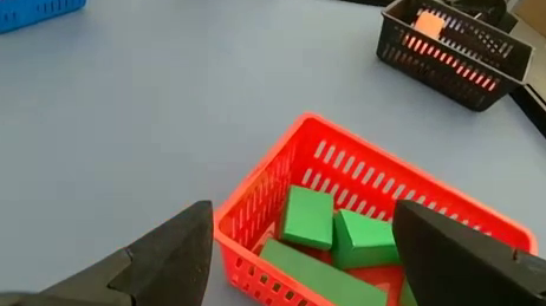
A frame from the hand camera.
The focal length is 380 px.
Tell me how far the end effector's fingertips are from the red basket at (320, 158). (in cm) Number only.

14.6

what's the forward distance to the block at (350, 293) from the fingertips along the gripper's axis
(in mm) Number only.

72

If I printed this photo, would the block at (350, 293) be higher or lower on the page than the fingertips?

lower

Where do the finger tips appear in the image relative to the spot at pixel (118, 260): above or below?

above

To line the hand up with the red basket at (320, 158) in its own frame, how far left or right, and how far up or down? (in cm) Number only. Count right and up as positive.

2.5, -3.9

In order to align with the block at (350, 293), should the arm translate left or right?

right

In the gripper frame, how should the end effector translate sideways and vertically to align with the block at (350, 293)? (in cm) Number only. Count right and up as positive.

3.6, -9.1

